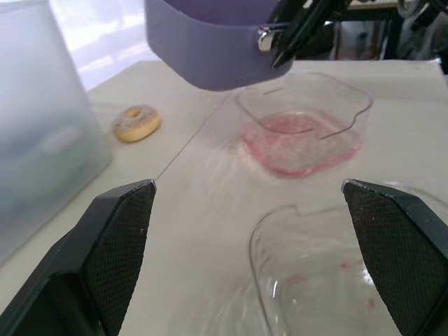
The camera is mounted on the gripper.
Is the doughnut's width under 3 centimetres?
No.

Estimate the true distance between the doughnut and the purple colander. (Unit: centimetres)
About 26.4 centimetres.

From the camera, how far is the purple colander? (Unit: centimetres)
The depth is 23.7 centimetres.

